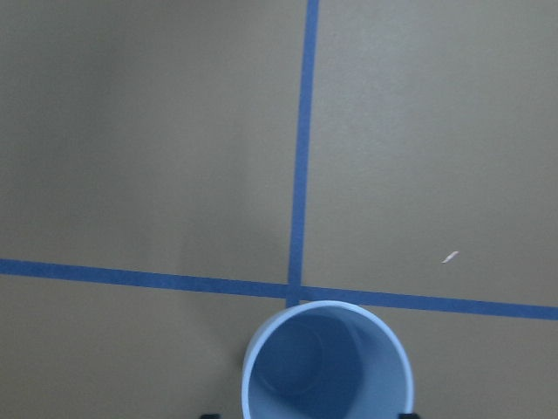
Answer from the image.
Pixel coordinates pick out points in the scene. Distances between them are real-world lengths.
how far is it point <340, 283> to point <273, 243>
5.7 centimetres.

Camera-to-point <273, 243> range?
29.6 centimetres.

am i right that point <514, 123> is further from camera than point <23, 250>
Yep.

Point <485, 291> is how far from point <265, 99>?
22.4 centimetres.

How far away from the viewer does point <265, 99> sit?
31.6 centimetres.

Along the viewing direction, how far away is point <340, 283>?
29.7 centimetres.

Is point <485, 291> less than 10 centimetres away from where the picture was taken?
Nope.

